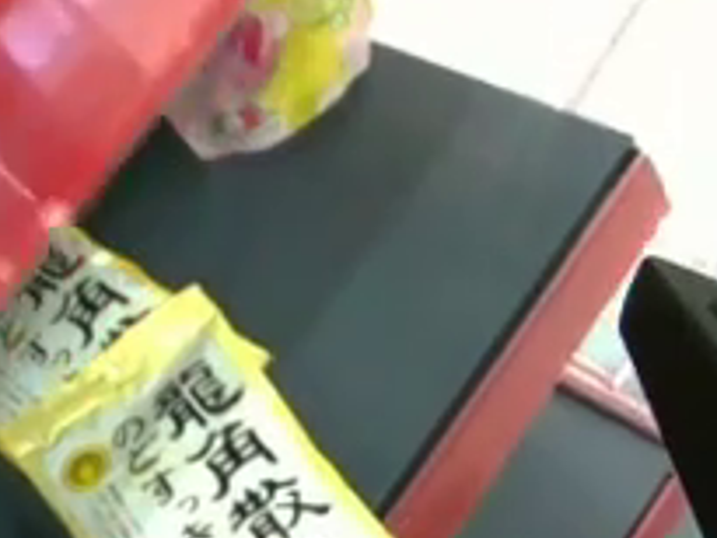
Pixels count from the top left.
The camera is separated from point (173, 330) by 60.3 cm.
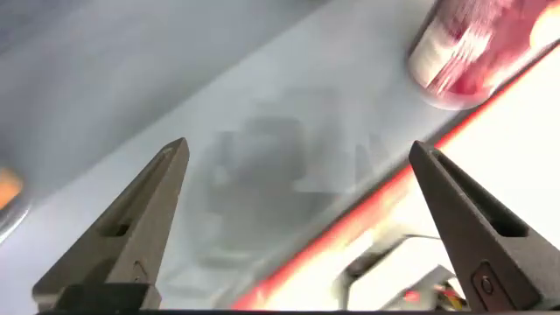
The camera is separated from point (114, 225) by 7.9 cm.
